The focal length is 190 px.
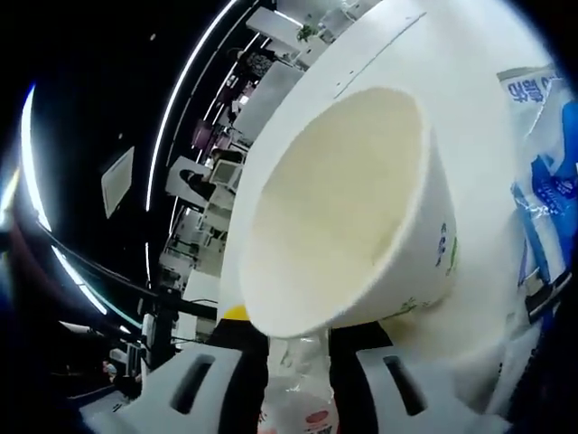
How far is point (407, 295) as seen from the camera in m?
0.034

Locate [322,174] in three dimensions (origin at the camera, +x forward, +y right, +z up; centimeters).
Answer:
(6.8, 0.9, 1.7)

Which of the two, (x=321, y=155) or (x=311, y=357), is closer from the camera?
(x=321, y=155)

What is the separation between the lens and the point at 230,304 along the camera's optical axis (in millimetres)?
309

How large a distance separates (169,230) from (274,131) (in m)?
4.951

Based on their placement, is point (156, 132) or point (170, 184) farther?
point (170, 184)

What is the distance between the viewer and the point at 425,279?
1.37 inches

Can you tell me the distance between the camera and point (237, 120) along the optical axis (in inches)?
34.31

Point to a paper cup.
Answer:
(348,217)

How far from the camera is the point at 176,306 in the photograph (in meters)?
0.357

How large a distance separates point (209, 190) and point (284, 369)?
3.404 metres

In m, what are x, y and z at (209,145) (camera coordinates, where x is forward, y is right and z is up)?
(2.993, -1.592, 1.361)

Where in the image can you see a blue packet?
[546, 172]

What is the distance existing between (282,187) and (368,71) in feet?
0.880

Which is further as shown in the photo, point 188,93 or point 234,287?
point 188,93

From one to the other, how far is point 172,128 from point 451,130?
513.6 centimetres

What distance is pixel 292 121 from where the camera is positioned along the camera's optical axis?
0.422 m

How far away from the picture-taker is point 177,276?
4228 mm

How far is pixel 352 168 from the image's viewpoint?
63 mm
